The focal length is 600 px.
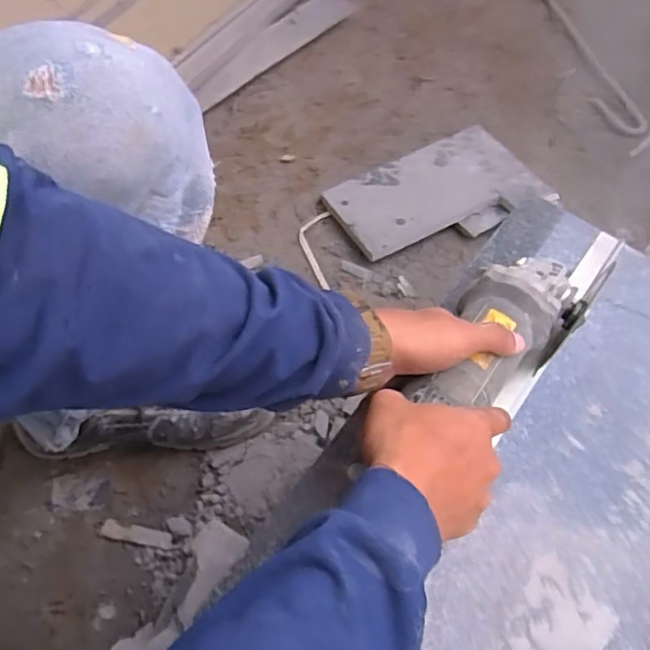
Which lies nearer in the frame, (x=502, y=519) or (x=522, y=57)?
(x=502, y=519)

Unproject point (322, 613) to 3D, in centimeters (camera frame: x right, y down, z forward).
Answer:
(-0.1, 11.6, 24.5)

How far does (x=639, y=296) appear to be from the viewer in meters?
0.562

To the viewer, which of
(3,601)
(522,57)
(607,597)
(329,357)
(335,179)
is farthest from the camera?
(522,57)

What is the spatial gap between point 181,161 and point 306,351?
124 millimetres

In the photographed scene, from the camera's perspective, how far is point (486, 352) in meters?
0.427

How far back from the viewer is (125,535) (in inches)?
25.66

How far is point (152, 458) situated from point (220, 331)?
0.439m

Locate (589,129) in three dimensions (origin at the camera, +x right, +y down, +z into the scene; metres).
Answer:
(0.434, -0.322, 0.978)

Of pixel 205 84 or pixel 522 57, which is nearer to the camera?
pixel 205 84

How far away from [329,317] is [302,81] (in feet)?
2.570

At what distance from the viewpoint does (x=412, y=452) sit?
0.331 metres

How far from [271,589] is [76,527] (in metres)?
0.476

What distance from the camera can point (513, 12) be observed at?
1.113 meters

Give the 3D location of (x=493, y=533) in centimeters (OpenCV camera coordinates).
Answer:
(12.7, 15.7, 45.6)

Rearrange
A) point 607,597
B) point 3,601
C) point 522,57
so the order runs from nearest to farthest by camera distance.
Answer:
1. point 607,597
2. point 3,601
3. point 522,57

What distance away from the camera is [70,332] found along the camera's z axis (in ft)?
0.843

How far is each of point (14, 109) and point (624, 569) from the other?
0.491 m

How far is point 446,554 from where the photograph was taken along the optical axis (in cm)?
44.9

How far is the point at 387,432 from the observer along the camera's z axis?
0.345m

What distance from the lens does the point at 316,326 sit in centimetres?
34.2

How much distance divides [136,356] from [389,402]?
162mm

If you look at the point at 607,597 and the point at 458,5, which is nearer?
the point at 607,597
